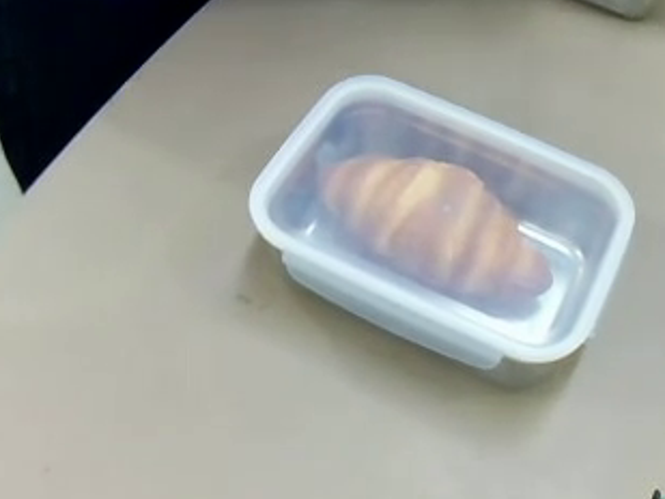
Operator: Locate the lidded croissant and estimate the distance from the camera (mm). It may not be in the frame, in which case answer "NOT_FOUND".
Robot: <433, 224>, 427mm
